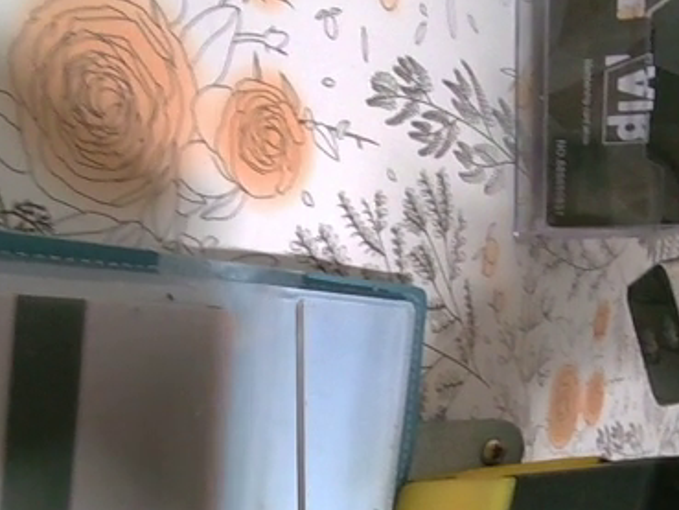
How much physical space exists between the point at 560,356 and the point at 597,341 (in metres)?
0.047

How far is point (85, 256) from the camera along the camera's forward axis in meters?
0.125

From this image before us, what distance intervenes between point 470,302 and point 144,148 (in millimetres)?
143

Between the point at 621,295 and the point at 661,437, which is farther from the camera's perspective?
the point at 661,437

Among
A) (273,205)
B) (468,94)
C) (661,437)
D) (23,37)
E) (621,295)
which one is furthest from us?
(661,437)

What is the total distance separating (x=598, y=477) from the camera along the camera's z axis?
0.592 feet

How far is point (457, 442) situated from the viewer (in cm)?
23.8

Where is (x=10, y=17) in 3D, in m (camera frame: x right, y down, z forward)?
(-0.054, -0.039, 0.117)

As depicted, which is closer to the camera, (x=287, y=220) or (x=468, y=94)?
(x=287, y=220)

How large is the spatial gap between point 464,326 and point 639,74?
0.106 metres

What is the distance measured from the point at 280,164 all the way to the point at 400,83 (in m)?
0.057

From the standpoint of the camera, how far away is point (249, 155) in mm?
162

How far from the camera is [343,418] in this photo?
182mm

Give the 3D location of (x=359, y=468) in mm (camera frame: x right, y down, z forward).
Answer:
(5, 57, 189)

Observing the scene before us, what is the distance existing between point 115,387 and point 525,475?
0.113 meters

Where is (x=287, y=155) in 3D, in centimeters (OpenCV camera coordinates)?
(-1.2, -2.3, 17.3)

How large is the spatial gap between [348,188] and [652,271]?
10.0 cm

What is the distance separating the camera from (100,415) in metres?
0.121

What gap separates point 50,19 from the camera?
0.123m

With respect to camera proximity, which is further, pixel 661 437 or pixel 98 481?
pixel 661 437

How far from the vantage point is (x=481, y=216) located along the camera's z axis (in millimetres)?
253

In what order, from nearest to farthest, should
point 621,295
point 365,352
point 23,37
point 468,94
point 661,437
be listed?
point 23,37
point 365,352
point 468,94
point 621,295
point 661,437

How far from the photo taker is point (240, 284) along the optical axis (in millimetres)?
153
